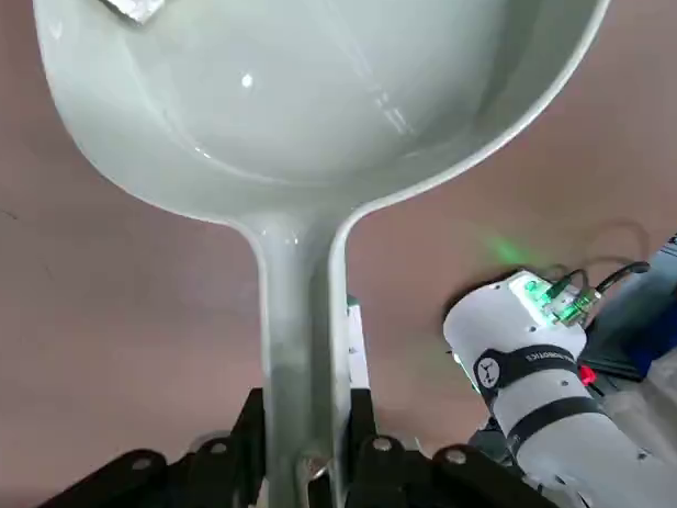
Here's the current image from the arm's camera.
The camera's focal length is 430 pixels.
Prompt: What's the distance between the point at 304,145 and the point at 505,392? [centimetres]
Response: That's roughly 43.1 cm.

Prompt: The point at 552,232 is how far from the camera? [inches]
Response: Around 22.3 in.

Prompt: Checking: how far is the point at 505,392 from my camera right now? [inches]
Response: Close to 19.8 in.

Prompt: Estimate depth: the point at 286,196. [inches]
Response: Approximately 6.8 in.

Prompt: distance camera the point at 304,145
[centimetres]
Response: The depth is 19.8 cm.

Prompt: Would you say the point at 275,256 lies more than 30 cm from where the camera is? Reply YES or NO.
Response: NO

